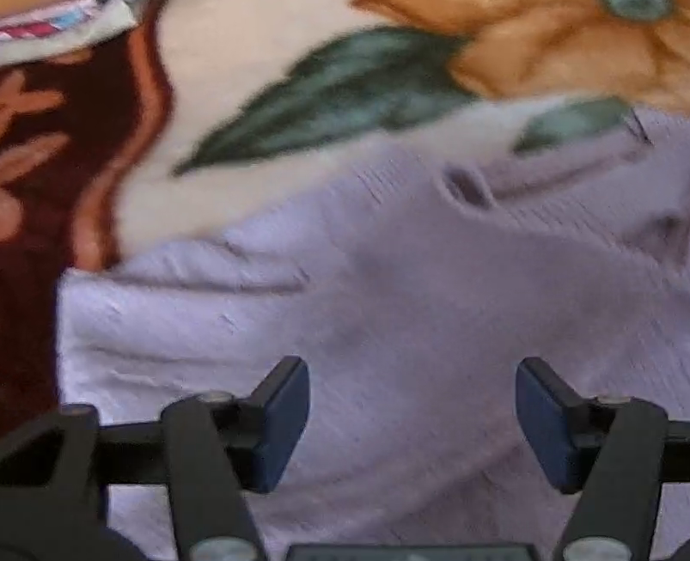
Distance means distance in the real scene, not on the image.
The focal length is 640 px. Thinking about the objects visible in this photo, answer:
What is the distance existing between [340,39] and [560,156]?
0.796ft

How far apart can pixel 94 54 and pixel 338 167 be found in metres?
0.294

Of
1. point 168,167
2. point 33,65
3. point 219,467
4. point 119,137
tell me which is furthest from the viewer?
point 33,65

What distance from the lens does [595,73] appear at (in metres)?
0.434

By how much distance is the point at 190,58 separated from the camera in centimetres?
47.8

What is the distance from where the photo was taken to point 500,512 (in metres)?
0.178

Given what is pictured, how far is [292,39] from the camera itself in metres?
0.487

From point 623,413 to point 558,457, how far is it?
0.046 feet

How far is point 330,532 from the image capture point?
17.8cm

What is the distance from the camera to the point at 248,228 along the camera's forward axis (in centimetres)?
29.7

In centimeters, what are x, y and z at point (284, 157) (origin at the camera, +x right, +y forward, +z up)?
(-3.5, 35.7, 6.9)

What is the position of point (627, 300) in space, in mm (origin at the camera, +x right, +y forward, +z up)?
(101, 215, -9)

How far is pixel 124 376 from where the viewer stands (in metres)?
0.226

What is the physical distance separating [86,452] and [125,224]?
25.7 cm

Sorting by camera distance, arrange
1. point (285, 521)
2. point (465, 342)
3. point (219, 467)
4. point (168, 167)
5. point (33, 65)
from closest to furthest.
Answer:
point (219, 467), point (285, 521), point (465, 342), point (168, 167), point (33, 65)

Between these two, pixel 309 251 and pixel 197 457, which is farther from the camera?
pixel 309 251

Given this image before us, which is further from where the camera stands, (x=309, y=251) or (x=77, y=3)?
(x=77, y=3)

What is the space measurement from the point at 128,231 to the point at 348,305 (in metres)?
0.138

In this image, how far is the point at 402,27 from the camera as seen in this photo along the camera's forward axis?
0.493 meters

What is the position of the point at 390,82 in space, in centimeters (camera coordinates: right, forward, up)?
(3.1, 44.1, 14.1)

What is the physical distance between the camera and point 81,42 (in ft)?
1.616

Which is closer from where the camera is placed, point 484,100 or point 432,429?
point 432,429

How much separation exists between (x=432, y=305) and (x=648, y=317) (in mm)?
80
